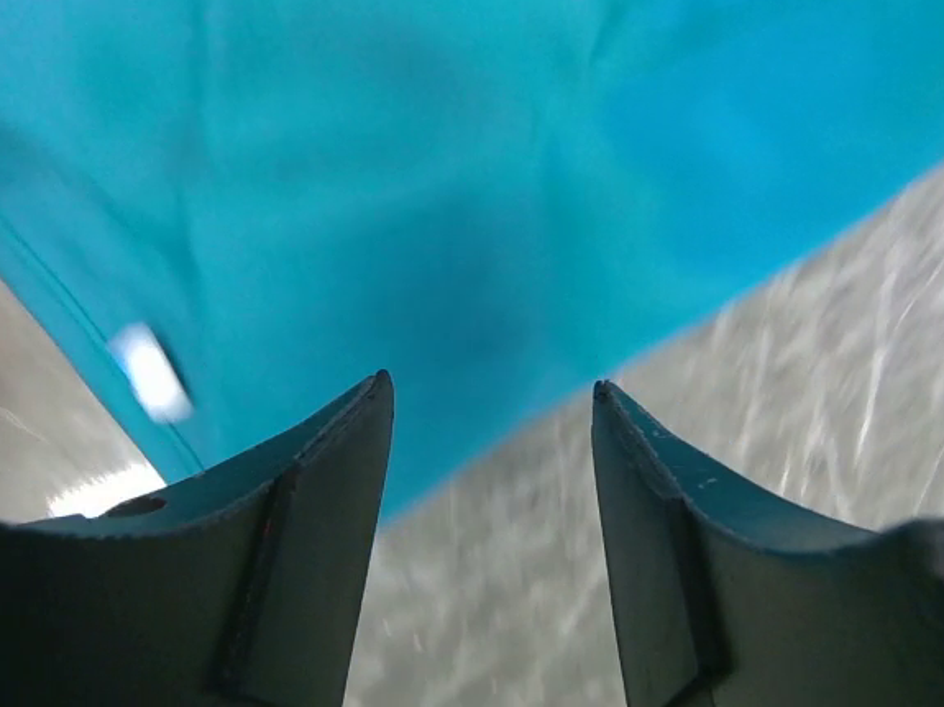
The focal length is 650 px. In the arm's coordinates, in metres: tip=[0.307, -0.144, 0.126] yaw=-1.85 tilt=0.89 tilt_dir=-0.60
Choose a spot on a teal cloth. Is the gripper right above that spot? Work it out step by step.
Teal cloth: pixel (462, 156)
Spot straight below the gripper: (404, 349)
Gap right in the image ~ 0.021 m
Gap up in the image ~ 0.074 m
Image right, in the arm's axes = (cos(yaw), sin(yaw)) = (cos(-1.85), sin(-1.85)) = (-0.276, -0.961)
Image up, in the arm's axes = (-sin(yaw), cos(yaw)) = (0.961, -0.276)
Move = gap right * image right + gap up * image up = 0.021 * (-0.276, -0.961) + 0.074 * (0.961, -0.276) = (0.065, -0.041) m
Goal = tip + move = (0.307, -0.144) + (0.065, -0.041) = (0.372, -0.185) m
Distance to move = sqrt(0.065**2 + (-0.041)**2) = 0.077 m
Lined up (within 0.02 m)? 0.077 >= 0.02, so no
